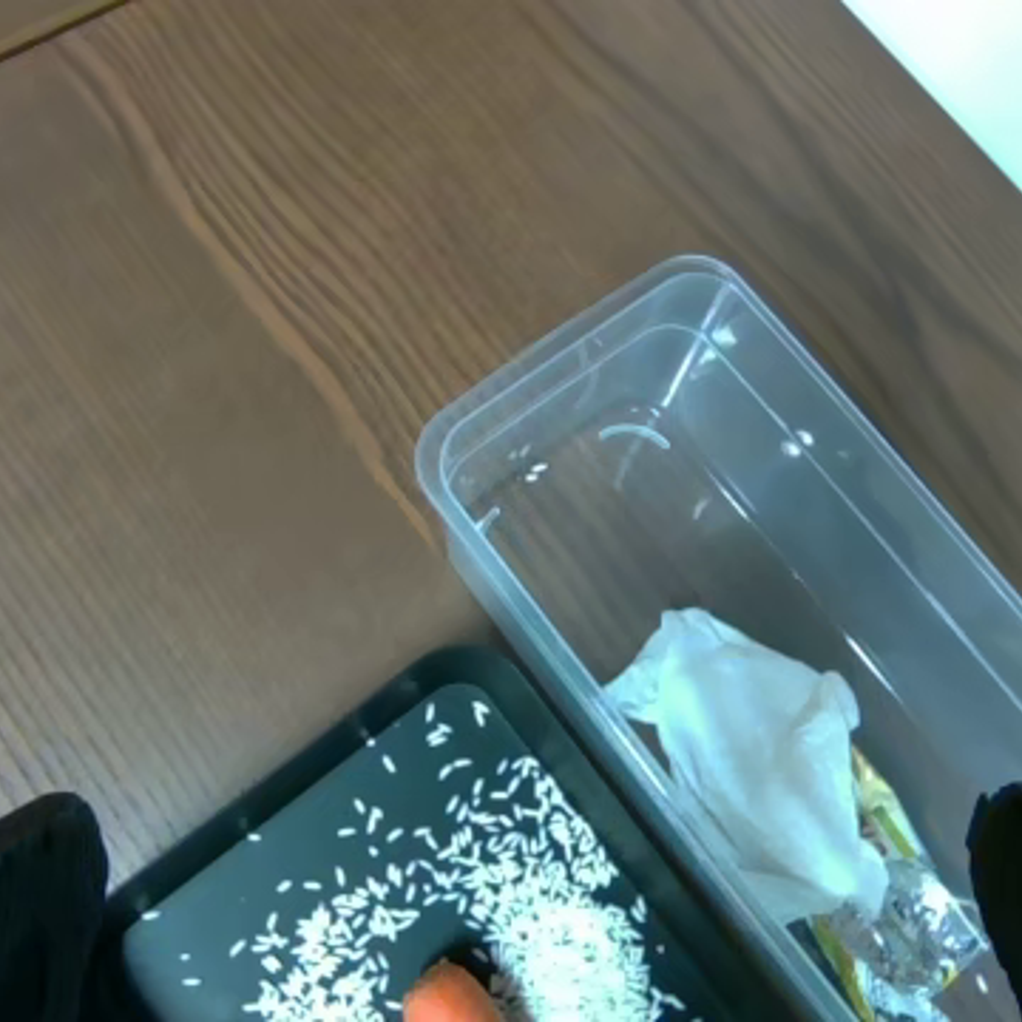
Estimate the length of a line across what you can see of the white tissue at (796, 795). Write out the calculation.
Actual size ≈ 13.2 cm
Edge pixels: (677, 612), (875, 916)
Apparent size = √((875 − 677)² + (916 − 612)²) = 363 px
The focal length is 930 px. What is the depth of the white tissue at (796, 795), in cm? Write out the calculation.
Depth = focal length × actual size / apparent size = 930 × 13.2 / 363 = 33.8 cm
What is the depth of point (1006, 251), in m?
0.466
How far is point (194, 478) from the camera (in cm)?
37.5
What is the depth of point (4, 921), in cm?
7.8
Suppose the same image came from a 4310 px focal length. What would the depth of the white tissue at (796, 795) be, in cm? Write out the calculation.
Depth = focal length × actual size / apparent size = 4310 × 13.2 / 363 = 156.7 cm
